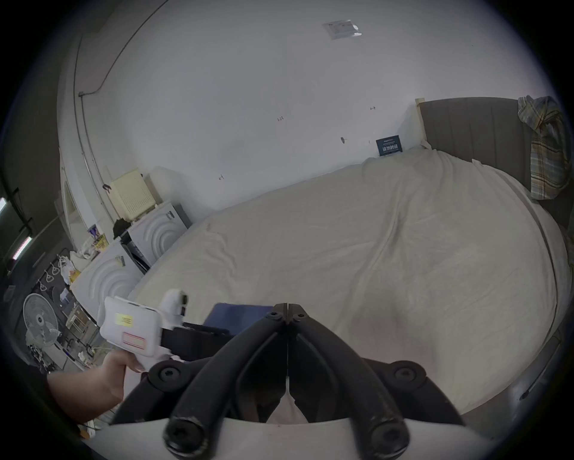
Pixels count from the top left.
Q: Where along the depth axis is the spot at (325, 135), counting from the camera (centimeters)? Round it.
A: 100 cm
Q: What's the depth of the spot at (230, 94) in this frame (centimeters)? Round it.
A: 92 cm
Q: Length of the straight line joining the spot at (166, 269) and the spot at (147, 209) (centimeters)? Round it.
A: 101 cm
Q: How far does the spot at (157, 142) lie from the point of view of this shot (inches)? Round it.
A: 47 in
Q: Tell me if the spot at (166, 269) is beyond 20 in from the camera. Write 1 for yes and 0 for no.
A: 1
